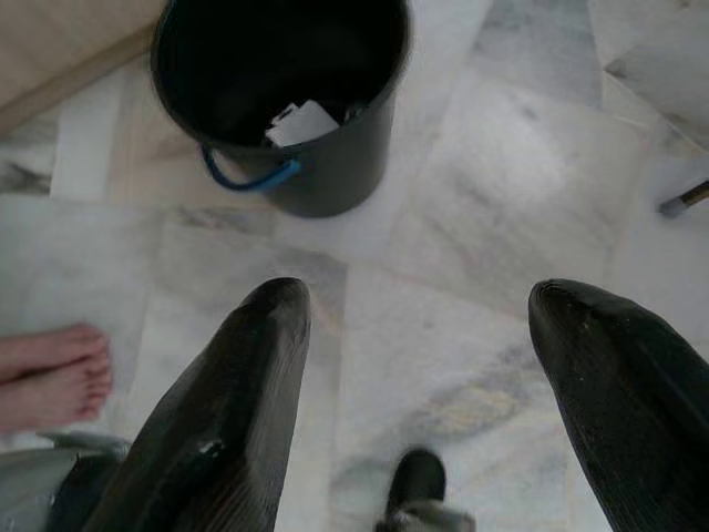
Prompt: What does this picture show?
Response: Two dark gripper fingers point down over a pale marble floor, with a black bucket holding some white scraps ahead and a person's bare feet at the left.

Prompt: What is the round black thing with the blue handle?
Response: A bucket

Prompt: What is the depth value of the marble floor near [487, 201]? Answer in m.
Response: 0.713m

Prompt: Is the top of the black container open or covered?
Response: Open

